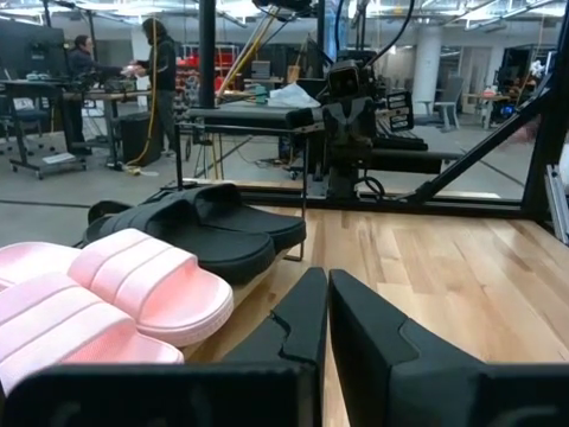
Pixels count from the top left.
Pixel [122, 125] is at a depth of 141.1 in.
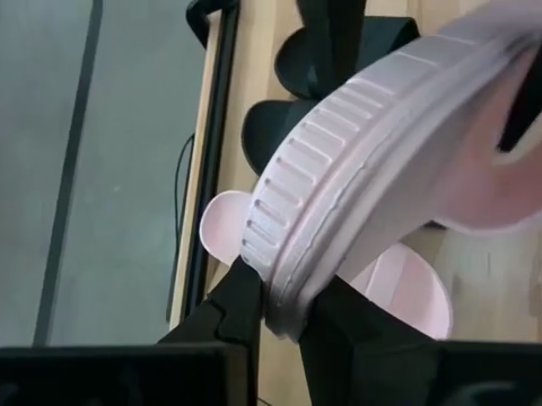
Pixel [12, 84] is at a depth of 77.7 in.
